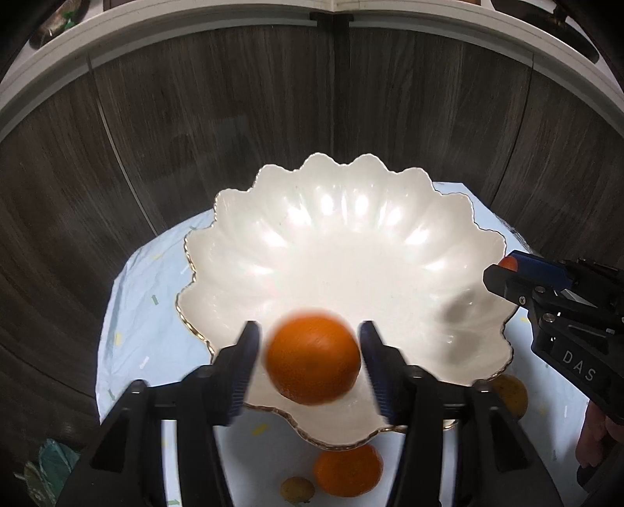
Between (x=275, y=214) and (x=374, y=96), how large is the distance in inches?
13.55

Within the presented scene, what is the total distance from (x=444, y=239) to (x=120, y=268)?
454 millimetres

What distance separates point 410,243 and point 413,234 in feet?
0.043

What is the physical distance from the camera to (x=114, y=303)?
0.680 feet

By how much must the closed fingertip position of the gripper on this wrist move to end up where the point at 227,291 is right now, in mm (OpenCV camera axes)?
(-68, -12, 62)

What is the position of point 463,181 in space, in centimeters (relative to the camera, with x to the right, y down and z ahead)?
(28.5, -15.4, 35.6)

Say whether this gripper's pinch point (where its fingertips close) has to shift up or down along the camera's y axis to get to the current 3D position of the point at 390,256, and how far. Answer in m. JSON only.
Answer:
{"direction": "up", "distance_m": 0.044}

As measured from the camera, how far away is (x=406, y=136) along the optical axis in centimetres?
38.7

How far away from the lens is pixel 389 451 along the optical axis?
132 millimetres

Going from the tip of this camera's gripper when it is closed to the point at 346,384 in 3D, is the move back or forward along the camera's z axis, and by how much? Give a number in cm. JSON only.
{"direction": "back", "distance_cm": 4.5}

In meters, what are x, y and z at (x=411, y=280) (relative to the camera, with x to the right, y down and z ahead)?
(0.101, 0.015, 0.222)

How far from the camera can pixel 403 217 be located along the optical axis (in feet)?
0.847

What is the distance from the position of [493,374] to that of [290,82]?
489 mm

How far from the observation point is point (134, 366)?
16.7 centimetres

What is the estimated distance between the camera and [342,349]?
3.41 inches

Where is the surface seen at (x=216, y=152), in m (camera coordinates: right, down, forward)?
(-0.149, -0.180, 0.333)

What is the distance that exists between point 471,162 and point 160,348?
517 millimetres

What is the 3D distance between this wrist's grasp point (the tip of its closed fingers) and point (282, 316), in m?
0.076

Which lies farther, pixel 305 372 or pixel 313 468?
pixel 313 468

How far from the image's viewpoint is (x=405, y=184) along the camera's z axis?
0.819 feet

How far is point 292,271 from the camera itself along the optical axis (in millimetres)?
235

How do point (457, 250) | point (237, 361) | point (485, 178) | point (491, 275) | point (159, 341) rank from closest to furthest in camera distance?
point (237, 361)
point (491, 275)
point (159, 341)
point (457, 250)
point (485, 178)

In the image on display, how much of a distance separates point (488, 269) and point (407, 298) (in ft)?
0.307

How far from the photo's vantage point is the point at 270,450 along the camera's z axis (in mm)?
136

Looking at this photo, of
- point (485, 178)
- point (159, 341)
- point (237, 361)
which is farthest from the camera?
point (485, 178)

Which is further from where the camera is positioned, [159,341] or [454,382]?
[159,341]

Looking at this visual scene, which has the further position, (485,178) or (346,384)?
(485,178)
